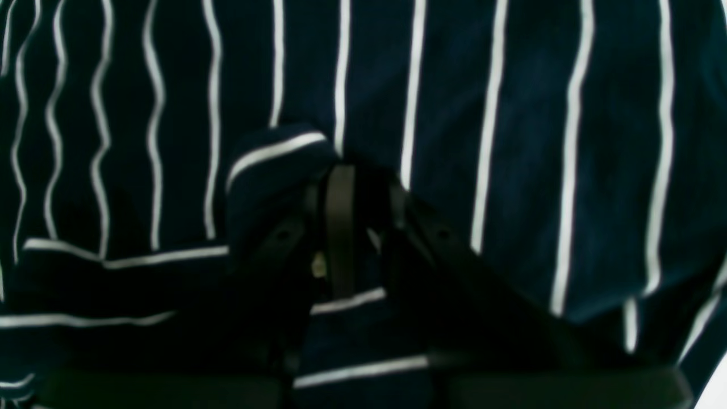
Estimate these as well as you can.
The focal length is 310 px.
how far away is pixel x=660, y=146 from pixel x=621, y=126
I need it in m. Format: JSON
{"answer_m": 0.014}
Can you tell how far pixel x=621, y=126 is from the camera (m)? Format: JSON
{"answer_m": 0.107}
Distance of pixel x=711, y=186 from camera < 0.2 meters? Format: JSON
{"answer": true}
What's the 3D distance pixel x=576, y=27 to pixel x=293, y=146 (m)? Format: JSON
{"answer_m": 0.105}
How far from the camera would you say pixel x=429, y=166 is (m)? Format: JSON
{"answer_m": 0.118}
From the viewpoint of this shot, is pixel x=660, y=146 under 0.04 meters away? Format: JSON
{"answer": false}
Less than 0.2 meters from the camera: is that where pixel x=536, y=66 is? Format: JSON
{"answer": true}
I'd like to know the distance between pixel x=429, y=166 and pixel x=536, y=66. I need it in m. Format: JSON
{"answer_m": 0.050}
